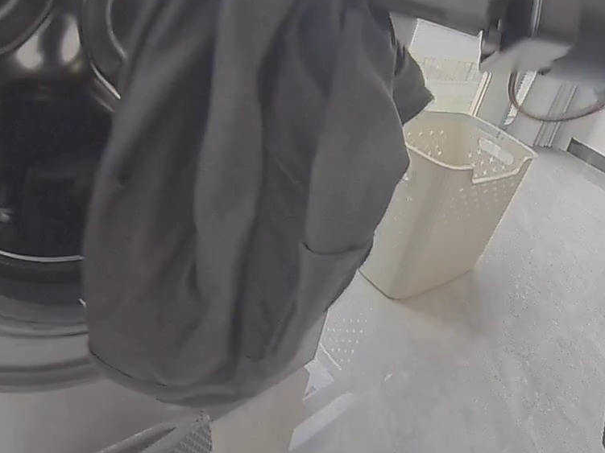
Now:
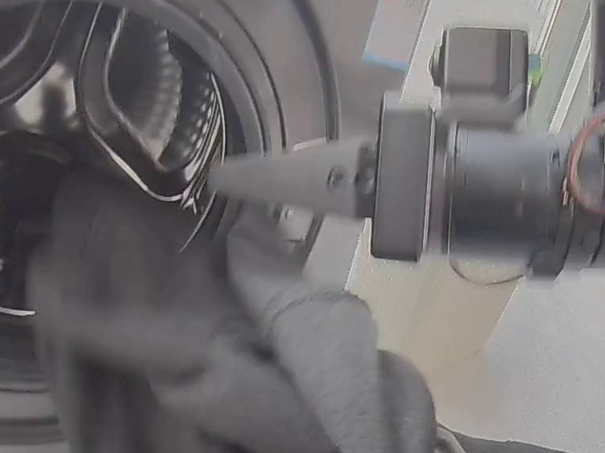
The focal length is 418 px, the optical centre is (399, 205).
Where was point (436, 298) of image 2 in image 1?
[434, 221]
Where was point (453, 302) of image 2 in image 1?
[449, 225]
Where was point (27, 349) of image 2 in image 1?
[69, 298]
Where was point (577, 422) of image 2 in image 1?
[561, 337]
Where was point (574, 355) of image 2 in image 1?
[557, 275]
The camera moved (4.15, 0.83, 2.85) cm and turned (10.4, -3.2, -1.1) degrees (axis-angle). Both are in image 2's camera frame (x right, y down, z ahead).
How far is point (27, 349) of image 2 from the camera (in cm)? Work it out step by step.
Match in image 1: (69, 298)
Lens distortion: too large to triangulate
Depth by eye ≈ 26.9 cm
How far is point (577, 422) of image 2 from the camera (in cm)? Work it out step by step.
Match in image 1: (561, 337)
Lens distortion: too large to triangulate
Depth by eye ≈ 85.5 cm
